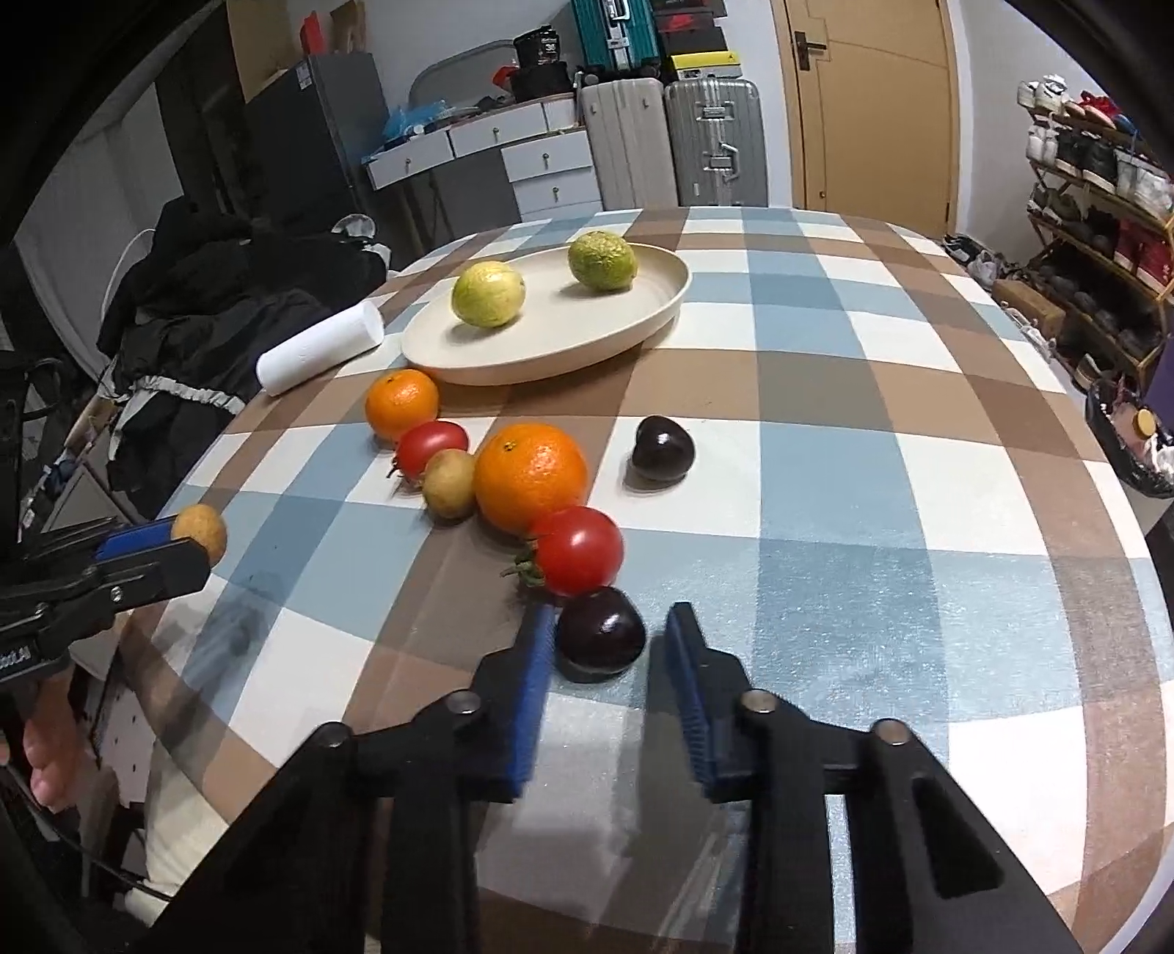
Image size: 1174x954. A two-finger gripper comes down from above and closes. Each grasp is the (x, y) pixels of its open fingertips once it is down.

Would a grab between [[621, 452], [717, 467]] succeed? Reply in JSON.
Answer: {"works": true}

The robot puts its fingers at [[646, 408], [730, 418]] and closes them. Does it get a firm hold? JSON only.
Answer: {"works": false, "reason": "misses"}

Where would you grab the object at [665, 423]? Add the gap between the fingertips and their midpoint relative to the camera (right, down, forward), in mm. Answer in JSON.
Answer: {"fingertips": [[628, 495], [696, 439]], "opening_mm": 40, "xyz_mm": [22, -17, 174]}

